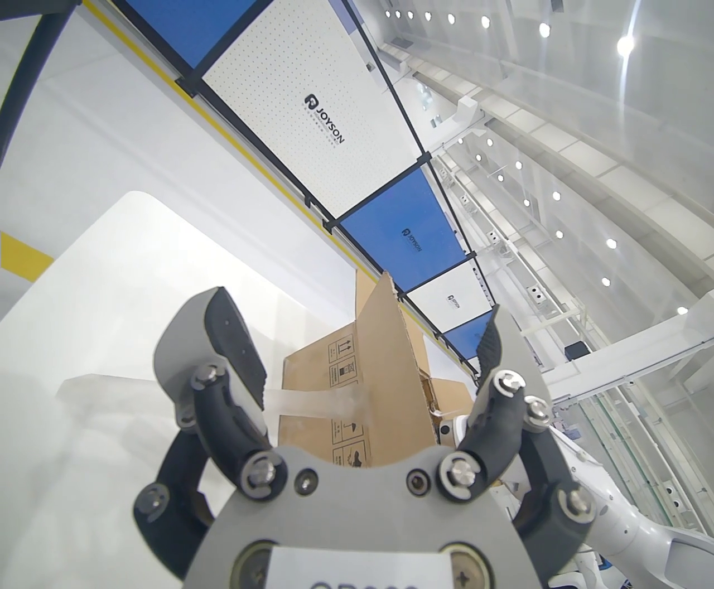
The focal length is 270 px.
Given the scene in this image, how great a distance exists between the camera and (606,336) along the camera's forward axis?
7.171 meters

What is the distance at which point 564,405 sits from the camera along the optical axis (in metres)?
5.942

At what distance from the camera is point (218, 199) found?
56.76 inches

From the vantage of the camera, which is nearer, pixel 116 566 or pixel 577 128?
pixel 116 566

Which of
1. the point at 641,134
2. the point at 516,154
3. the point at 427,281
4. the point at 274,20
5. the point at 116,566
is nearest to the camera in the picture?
the point at 116,566

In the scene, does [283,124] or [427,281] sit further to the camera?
[427,281]

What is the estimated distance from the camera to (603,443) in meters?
7.376

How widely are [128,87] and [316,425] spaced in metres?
1.873

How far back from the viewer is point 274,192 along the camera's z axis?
2.038 meters

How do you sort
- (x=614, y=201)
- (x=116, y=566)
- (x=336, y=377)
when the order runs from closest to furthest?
(x=116, y=566), (x=336, y=377), (x=614, y=201)

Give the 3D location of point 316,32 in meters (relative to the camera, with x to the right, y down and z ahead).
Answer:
(-0.302, -1.668, 1.598)

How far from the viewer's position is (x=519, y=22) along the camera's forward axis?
6.709 metres

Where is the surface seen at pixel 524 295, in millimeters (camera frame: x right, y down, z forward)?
(5131, 19, 8419)

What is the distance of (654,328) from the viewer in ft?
17.183

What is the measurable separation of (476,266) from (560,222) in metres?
7.507

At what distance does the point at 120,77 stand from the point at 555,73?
9853 millimetres

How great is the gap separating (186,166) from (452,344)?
14.675 ft

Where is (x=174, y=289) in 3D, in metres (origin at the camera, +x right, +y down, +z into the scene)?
(-0.265, -0.007, 0.364)

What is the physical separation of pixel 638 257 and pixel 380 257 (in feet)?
25.310

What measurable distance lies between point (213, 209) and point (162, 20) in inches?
50.75

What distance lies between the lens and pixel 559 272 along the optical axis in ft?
27.812

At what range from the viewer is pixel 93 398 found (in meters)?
0.238
